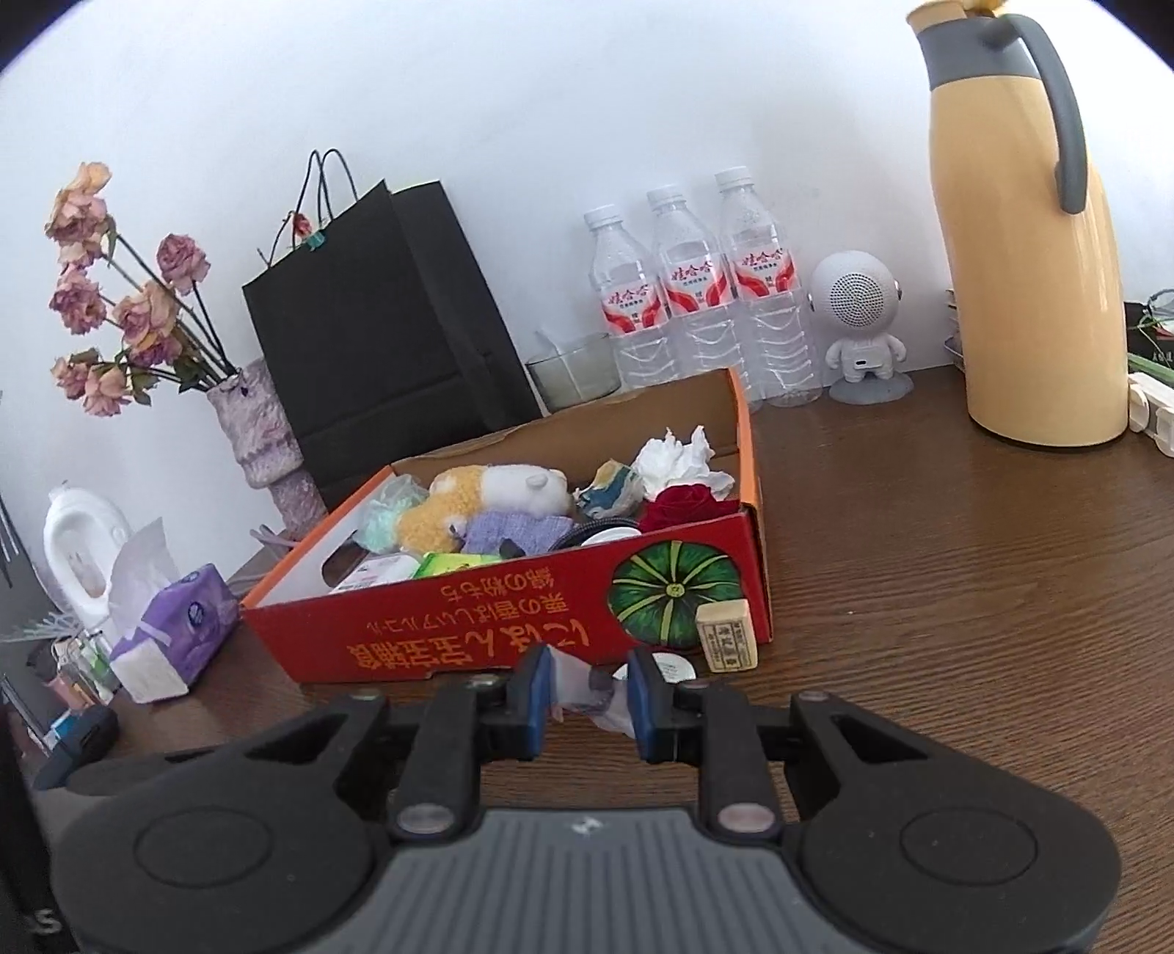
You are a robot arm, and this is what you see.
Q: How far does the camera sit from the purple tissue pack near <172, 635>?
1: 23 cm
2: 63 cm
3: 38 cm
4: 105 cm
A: 3
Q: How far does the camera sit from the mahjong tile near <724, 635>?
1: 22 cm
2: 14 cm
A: 1
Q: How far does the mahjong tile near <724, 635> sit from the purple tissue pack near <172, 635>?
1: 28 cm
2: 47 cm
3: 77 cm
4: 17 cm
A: 2
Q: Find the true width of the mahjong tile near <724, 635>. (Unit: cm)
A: 2 cm
